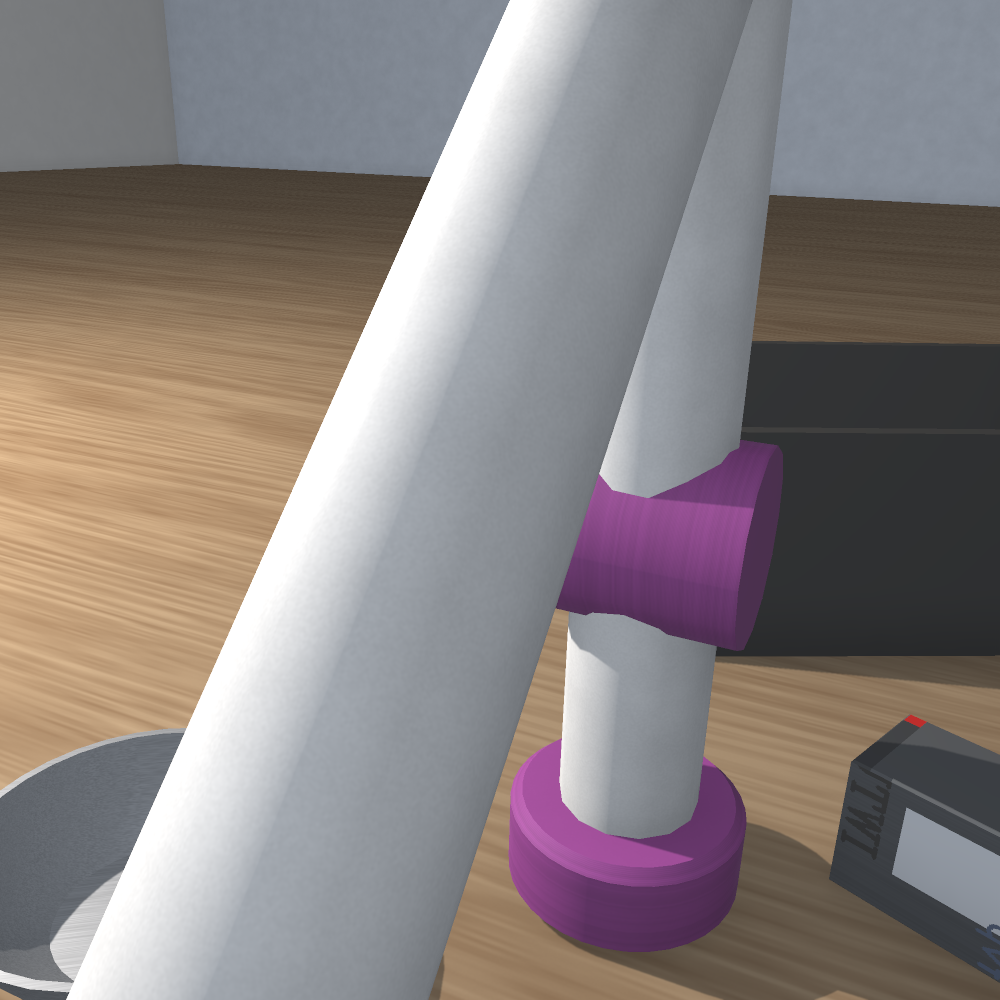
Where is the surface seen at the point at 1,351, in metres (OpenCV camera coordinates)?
(-0.551, -0.164, 1.066)

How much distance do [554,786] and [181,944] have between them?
23.2cm

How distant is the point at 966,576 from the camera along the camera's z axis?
0.48 metres

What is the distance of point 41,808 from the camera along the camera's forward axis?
1.108 ft

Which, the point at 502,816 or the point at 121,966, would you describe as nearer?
the point at 121,966

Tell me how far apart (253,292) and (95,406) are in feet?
2.01

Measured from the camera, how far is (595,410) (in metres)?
0.16

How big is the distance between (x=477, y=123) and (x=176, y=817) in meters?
0.12

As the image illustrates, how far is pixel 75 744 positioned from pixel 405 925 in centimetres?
33.5

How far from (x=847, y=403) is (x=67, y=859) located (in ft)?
1.74

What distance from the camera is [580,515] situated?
0.519 ft

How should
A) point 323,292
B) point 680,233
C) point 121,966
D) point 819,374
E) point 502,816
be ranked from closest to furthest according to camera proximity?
point 121,966 → point 680,233 → point 502,816 → point 819,374 → point 323,292

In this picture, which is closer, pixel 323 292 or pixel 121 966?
pixel 121 966

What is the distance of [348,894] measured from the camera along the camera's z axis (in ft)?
0.41

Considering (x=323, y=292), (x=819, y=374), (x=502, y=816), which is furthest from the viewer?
(x=323, y=292)

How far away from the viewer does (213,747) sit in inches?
5.21

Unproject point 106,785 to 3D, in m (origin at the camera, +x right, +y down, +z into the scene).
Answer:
(-0.144, 0.105, 0.353)

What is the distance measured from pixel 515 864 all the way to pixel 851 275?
64.81 inches

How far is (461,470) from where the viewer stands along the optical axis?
0.14 metres

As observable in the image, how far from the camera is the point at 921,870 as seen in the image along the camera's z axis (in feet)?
1.05

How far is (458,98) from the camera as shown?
13.384 feet

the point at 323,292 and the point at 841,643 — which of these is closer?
the point at 841,643

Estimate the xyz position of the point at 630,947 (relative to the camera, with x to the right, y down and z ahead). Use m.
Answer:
(0.042, 0.144, 0.311)
